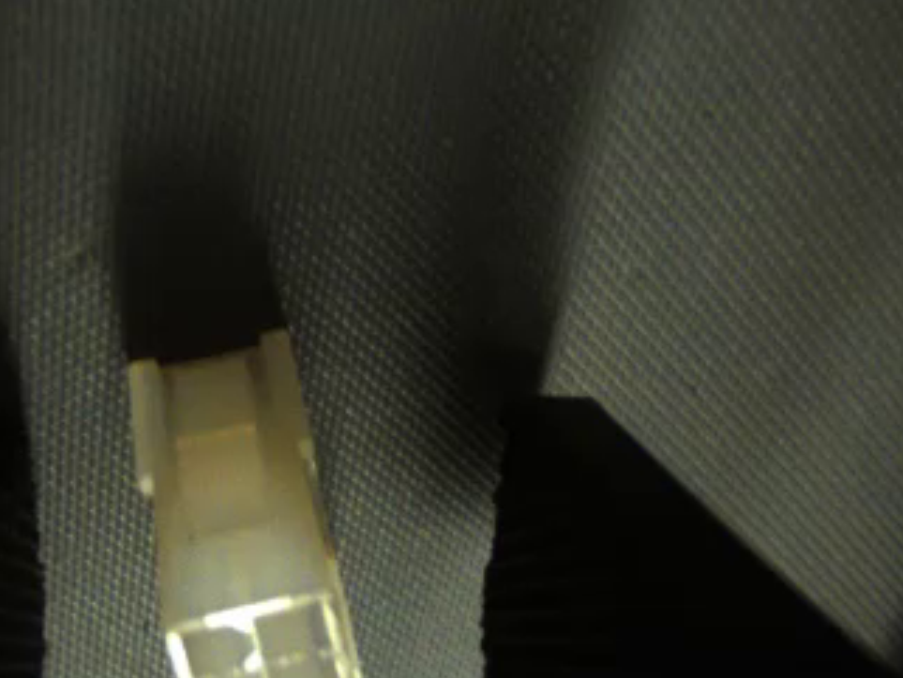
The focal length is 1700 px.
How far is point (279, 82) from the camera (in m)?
0.118
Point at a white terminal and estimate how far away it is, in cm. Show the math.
Location: (260, 634)
Edge pixels: (162, 617), (338, 579)
Size in pixels = sqrt((338 - 162)**2 + (617 - 579)**2) = 180 px
Actual size ~ 1.2 cm
Depth = focal length * actual size / size in pixels = 1700 * 1.2 / 180 = 11.3 cm
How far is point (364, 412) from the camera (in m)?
0.134
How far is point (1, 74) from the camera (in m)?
0.114
